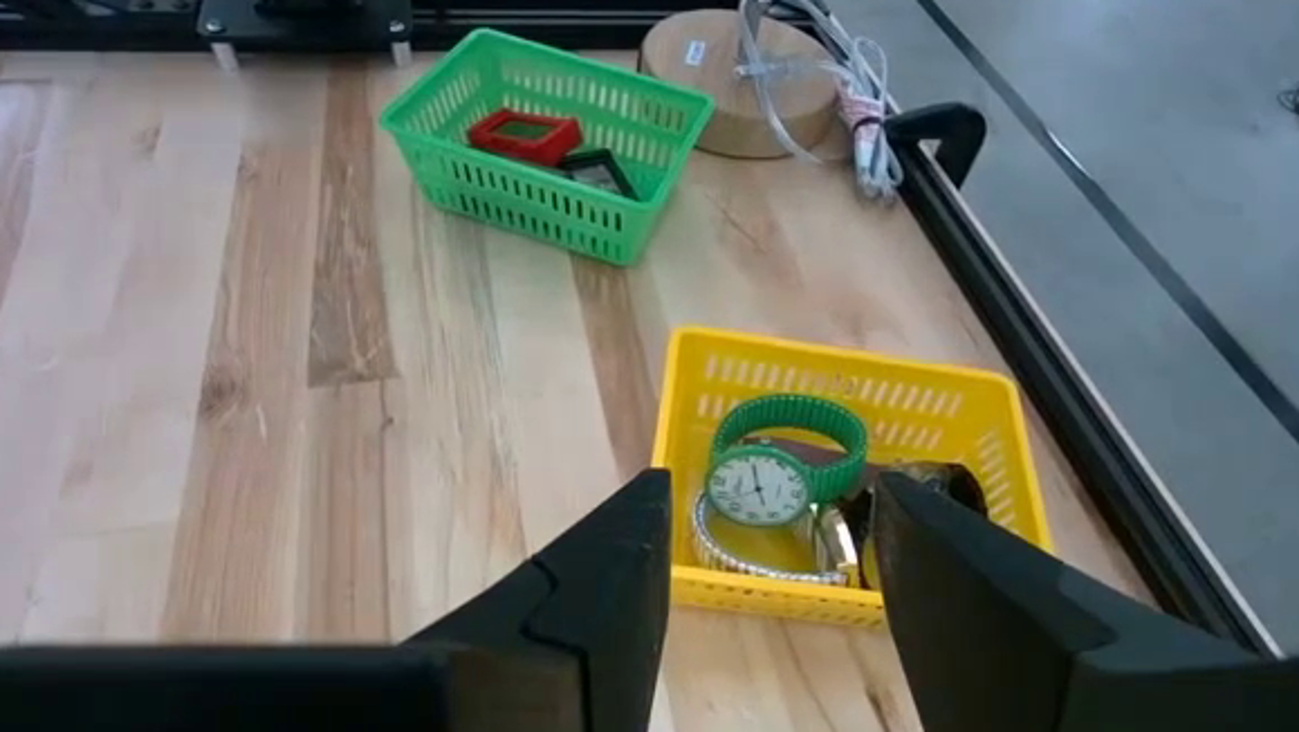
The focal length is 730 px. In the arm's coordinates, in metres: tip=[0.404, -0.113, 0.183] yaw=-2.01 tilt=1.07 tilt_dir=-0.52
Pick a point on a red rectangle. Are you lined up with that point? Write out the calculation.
Red rectangle: pixel (521, 133)
Where the gripper would land if lowered vertically: below the image
Error right in the image: about -0.097 m
Error up in the image: about 0.327 m
Image right, in the arm's axes = (cos(yaw), sin(yaw)) = (cos(-2.01), sin(-2.01)) = (-0.425, -0.905)
Image up, in the arm's axes = (-sin(yaw), cos(yaw)) = (0.905, -0.425)
Move = error right * image right + error up * image up = -0.097 * (-0.425, -0.905) + 0.327 * (0.905, -0.425) = (0.337, -0.051) m
New position = tip + move = (0.404, -0.113) + (0.337, -0.051) = (0.741, -0.164) m
Distance to move = sqrt(0.337^2 + (-0.051)^2) = 0.341 m
Lined up (within 0.02 m)? 0.341 >= 0.02, so no
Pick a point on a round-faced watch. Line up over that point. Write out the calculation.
Round-faced watch: pixel (759, 490)
Where the gripper would land if lowered vertically: below the image
Error right in the image: about 0.034 m
Error up in the image: about 0.098 m
Image right, in the arm's axes = (cos(yaw), sin(yaw)) = (cos(-2.01), sin(-2.01)) = (-0.425, -0.905)
Image up, in the arm's axes = (-sin(yaw), cos(yaw)) = (0.905, -0.425)
Move = error right * image right + error up * image up = 0.034 * (-0.425, -0.905) + 0.098 * (0.905, -0.425) = (0.074, -0.072) m
New position = tip + move = (0.404, -0.113) + (0.074, -0.072) = (0.478, -0.185) m
Distance to move = sqrt(0.074^2 + (-0.072)^2) = 0.103 m
Lined up to begin with (within 0.02 m)? 0.103 >= 0.02, so no
